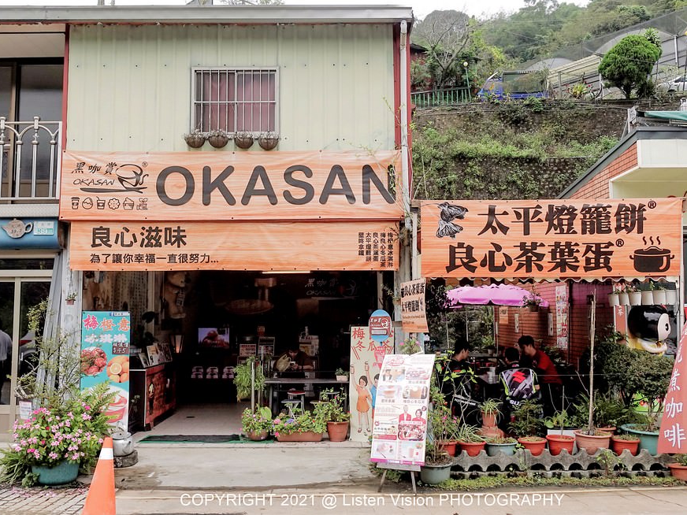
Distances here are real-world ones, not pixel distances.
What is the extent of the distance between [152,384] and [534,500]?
6.83 m

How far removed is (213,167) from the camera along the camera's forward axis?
30.2 ft

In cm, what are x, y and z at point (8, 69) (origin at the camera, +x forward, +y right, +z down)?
(1091, -593, -333)

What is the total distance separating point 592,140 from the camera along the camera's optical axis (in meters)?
24.3

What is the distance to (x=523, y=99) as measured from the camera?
25.3 metres

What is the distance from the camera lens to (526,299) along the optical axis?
14.4 m

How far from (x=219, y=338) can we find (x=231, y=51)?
684 cm

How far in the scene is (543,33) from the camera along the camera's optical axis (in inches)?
1772

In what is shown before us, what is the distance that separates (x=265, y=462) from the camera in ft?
27.7

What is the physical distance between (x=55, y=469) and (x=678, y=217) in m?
8.19

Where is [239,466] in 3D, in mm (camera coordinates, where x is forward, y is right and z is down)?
(8262, -1409, 2828)

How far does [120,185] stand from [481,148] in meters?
16.4

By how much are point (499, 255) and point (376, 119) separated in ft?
10.4

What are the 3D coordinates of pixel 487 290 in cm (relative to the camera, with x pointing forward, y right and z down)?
(1458, 347, 81)

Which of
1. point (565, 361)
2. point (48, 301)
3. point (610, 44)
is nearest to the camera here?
point (48, 301)

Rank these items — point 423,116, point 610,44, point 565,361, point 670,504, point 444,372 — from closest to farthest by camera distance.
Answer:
point 670,504, point 444,372, point 565,361, point 423,116, point 610,44

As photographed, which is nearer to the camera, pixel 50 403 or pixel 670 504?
pixel 670 504

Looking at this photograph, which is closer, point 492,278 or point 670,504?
point 670,504

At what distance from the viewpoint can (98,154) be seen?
30.3 ft

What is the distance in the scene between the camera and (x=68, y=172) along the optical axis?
9.20 metres

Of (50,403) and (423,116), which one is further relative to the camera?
(423,116)

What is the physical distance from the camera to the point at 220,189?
30.0ft

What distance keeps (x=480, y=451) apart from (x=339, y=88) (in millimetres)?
5728
